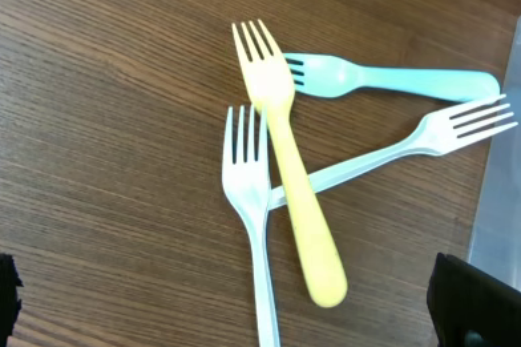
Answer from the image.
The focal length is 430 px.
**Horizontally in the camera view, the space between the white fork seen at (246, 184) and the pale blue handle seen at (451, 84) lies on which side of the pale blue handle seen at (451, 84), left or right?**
Left

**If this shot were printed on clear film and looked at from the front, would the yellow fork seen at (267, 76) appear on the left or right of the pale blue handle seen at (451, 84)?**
Left

